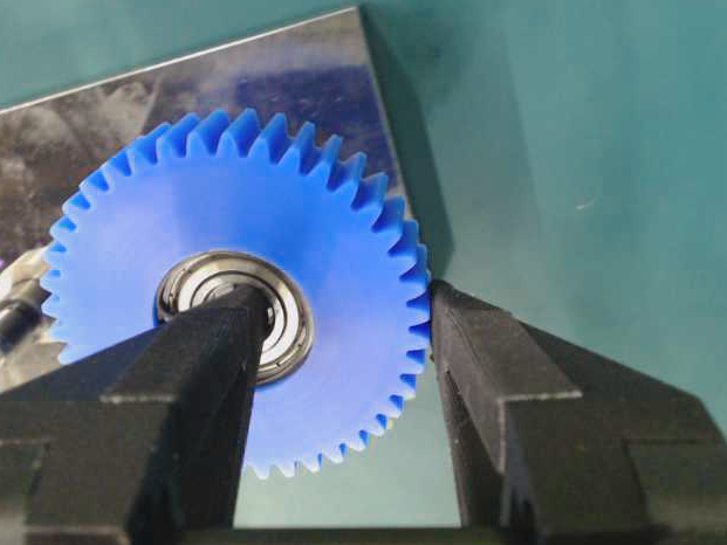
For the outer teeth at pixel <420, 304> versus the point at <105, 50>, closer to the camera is the outer teeth at pixel <420, 304>.
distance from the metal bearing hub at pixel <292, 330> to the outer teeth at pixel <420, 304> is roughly 2.7 centimeters
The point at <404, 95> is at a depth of 23.4 centimeters.
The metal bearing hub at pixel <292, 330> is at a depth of 15.9 centimeters.
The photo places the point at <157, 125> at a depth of 21.8 centimeters.
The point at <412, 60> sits 23.0 centimeters from the camera.
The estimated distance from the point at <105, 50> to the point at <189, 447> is 16.7 centimeters.
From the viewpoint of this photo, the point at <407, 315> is 15.6 centimeters away.
